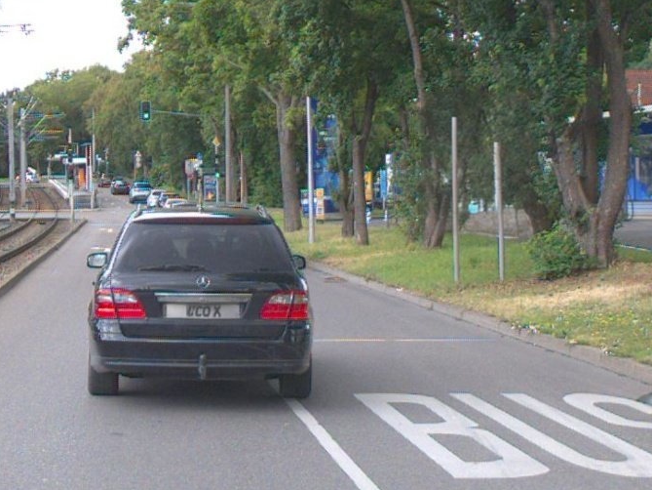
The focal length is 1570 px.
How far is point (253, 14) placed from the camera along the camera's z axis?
39330 millimetres

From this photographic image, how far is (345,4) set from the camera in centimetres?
3932

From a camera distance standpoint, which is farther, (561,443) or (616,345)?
(616,345)

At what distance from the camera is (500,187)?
24.9 m

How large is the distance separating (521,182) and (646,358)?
10.1 m

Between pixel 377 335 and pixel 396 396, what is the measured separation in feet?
19.8

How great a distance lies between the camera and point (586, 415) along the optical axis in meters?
12.1

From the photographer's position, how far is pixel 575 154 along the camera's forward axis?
23.4m

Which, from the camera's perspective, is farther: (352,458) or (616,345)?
(616,345)

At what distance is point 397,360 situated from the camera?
15.8 m

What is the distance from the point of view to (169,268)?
451 inches

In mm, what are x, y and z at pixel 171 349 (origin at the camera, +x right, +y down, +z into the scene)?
(-1127, 726, 11403)

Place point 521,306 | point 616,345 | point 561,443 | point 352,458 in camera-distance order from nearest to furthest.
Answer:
point 352,458, point 561,443, point 616,345, point 521,306

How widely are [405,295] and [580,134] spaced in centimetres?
374

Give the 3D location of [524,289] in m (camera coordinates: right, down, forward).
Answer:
(2.80, 0.60, 22.95)

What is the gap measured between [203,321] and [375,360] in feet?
15.3

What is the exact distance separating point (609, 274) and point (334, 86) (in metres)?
14.8

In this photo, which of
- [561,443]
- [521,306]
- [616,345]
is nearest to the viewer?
[561,443]

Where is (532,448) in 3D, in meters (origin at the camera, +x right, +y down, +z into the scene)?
(1.31, 1.24, 10.37)

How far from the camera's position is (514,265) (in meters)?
27.1

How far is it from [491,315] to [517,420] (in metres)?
8.81

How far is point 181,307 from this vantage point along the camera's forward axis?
11574mm
